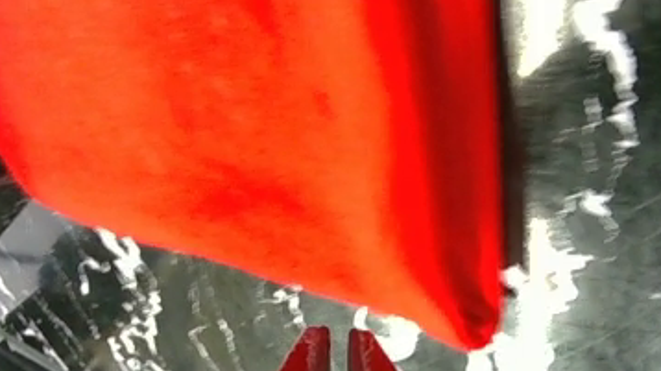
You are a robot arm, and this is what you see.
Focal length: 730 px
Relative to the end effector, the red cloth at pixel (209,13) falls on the left.
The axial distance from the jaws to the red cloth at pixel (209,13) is 2.5in.
